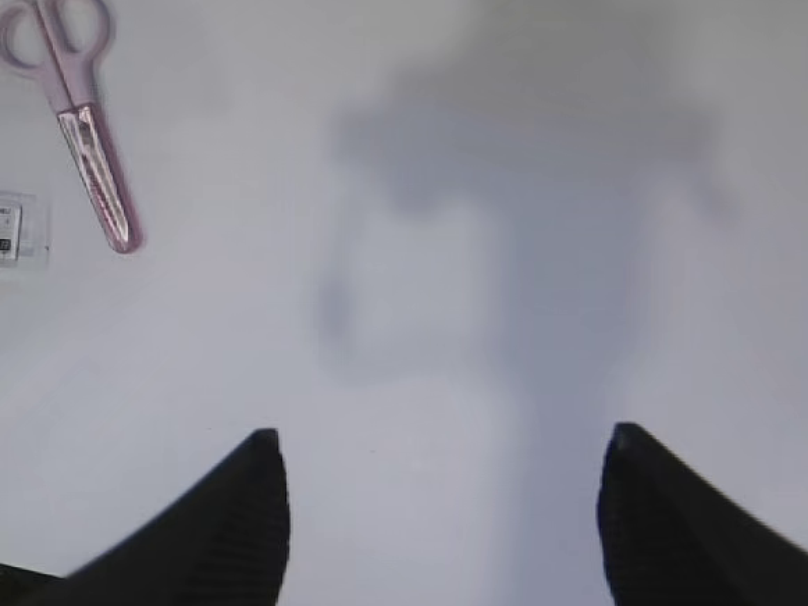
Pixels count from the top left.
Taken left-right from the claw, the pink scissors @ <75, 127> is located 164 mm left.
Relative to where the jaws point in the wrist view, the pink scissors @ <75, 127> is 16 mm up.
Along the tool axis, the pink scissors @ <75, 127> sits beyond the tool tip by 226 mm.
